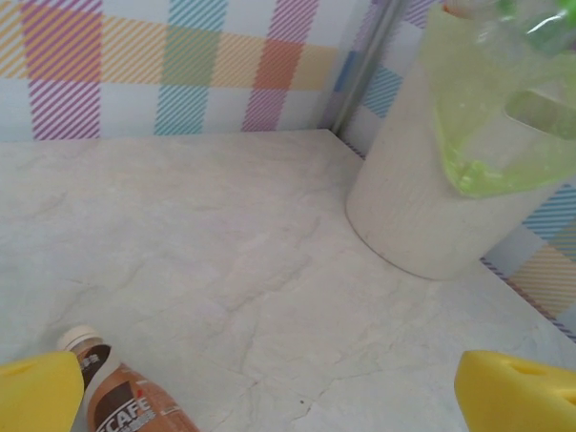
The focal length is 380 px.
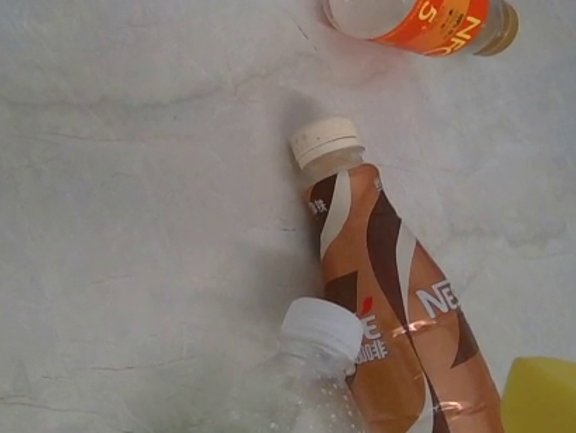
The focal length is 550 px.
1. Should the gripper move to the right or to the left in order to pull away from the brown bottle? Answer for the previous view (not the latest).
Right.
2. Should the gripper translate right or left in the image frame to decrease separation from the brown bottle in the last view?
Right.
